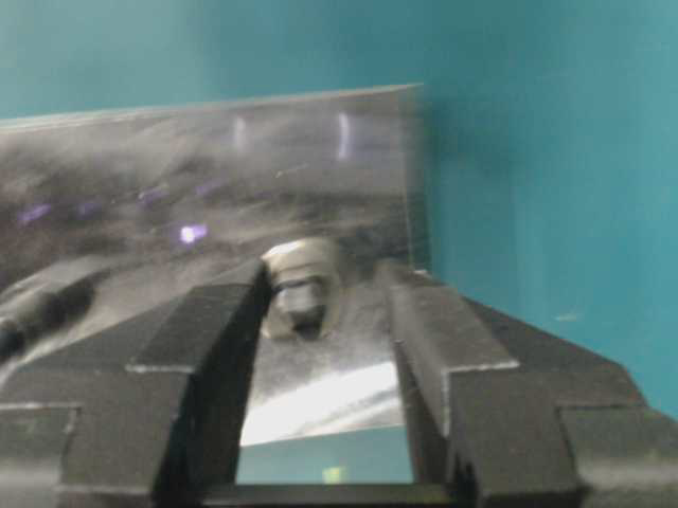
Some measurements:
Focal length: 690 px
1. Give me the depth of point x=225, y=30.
Somewhere near 208 millimetres.
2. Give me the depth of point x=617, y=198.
Somewhere near 226 millimetres.
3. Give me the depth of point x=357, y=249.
Somewhere near 199 millimetres.
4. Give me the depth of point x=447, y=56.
Somewhere near 214 millimetres.
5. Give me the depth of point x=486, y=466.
Somewhere near 79 millimetres.
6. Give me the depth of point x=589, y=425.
Somewhere near 79 millimetres.
